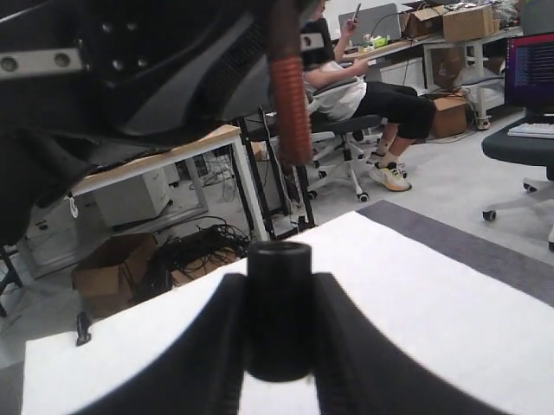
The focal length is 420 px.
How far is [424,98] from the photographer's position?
2.499 meters

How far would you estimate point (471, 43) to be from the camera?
9.854ft

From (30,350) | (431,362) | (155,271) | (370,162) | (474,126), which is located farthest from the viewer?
(474,126)

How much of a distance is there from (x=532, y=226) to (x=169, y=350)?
7.128 ft

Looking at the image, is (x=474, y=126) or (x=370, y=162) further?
(x=474, y=126)

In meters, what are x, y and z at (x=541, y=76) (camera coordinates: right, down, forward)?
(1.139, -0.480, 1.844)

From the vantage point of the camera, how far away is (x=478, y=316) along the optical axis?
504 mm

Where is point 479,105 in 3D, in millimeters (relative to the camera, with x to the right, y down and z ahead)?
(1481, -606, 3125)

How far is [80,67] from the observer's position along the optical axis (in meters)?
0.137

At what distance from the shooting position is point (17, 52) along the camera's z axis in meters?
0.126

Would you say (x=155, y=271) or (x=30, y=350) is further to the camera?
(x=155, y=271)

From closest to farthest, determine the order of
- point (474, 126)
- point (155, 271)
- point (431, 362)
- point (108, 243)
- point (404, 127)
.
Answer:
point (431, 362) → point (155, 271) → point (108, 243) → point (404, 127) → point (474, 126)

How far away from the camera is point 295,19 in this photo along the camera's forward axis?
0.102m

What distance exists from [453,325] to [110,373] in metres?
0.438

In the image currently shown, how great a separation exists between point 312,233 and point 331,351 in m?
0.711

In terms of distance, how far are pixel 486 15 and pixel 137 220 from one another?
9.116 ft

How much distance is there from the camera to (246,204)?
2.340 m

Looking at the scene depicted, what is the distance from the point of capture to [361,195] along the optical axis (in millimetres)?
2567

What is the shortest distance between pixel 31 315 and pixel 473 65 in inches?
134.41

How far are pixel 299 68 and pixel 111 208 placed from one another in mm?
3078

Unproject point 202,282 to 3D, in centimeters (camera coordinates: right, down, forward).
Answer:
(-12.7, 16.2, 72.4)

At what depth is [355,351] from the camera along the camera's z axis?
78 millimetres
